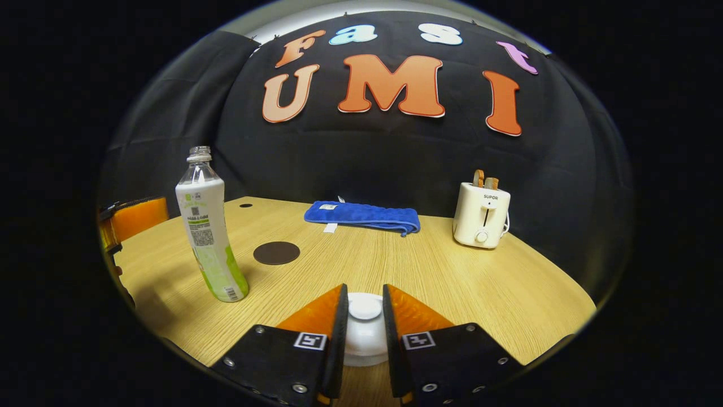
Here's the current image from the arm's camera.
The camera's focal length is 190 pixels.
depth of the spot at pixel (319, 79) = 54 centimeters.
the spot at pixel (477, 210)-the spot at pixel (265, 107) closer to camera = The spot at pixel (477, 210).
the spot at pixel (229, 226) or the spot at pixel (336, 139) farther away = The spot at pixel (336, 139).
